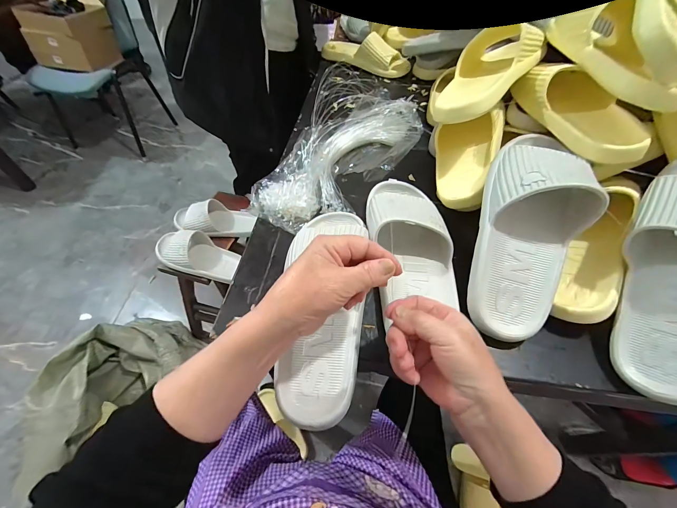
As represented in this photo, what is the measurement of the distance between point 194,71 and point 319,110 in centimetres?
42.3

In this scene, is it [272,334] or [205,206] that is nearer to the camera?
[272,334]

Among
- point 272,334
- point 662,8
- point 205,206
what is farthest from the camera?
point 205,206

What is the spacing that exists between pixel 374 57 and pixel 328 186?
0.503m

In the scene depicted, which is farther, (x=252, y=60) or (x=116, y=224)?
(x=116, y=224)

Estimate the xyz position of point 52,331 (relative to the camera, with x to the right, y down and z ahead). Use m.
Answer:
(-1.219, 0.329, 1.275)

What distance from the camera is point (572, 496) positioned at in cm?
25.1

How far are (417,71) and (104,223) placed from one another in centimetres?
183.2

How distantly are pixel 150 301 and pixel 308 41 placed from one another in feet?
4.211

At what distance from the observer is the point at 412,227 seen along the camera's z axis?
42.3 centimetres

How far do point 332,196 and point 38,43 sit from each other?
7.872 feet

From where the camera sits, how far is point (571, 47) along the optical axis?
1.273 feet

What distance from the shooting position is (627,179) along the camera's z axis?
1.330 ft

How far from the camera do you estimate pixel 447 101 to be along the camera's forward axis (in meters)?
0.415

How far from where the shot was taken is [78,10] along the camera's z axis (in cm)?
179.8

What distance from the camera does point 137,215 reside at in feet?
5.806

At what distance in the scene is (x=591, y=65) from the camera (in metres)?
0.372

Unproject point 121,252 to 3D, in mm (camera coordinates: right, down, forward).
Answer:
(-1127, -10, 1553)

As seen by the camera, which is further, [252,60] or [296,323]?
[252,60]

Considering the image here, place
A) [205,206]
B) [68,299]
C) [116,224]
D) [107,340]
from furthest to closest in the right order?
1. [116,224]
2. [68,299]
3. [107,340]
4. [205,206]

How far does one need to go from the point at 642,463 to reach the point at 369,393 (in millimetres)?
839

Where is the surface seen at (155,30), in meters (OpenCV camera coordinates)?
(-0.418, -0.511, 0.683)

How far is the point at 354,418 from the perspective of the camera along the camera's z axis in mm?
1063
